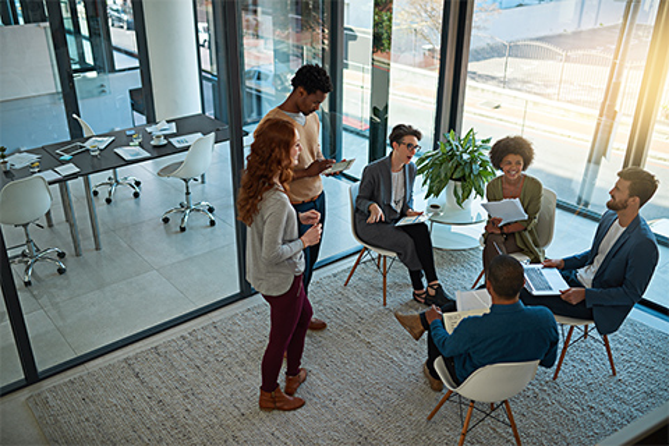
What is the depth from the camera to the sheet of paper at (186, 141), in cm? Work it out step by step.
Opposite edges: (170, 141), (203, 135)
Actual span across the line of sight ~ 22.9 cm
Span in pixels = sqrt((203 - 170)**2 + (141 - 135)**2) = 34 px
Focal length ~ 580 px
Distance from the camera = focal length * actual span / span in pixels = 580 * 22.9 / 34 = 390.6 cm
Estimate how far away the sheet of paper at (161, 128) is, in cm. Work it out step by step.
Opposite edges: (145, 128), (176, 127)
Actual span across the line of sight ~ 20.2 cm
Span in pixels = sqrt((176 - 145)**2 + (128 - 127)**2) = 31 px
Distance from the camera = focal length * actual span / span in pixels = 580 * 20.2 / 31 = 377.9 cm
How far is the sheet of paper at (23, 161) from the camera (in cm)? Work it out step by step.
Opposite edges: (9, 165), (40, 155)
Actual span across the line of sight ~ 18.6 cm
Span in pixels = sqrt((40 - 9)**2 + (165 - 155)**2) = 33 px
Distance from the camera = focal length * actual span / span in pixels = 580 * 18.6 / 33 = 326.9 cm
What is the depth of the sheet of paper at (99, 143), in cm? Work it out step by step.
Opposite edges: (84, 143), (111, 143)
Actual span across the line of sight ~ 16.6 cm
Span in pixels = 111 - 84 = 27 px
Distance from the camera = focal length * actual span / span in pixels = 580 * 16.6 / 27 = 356.6 cm
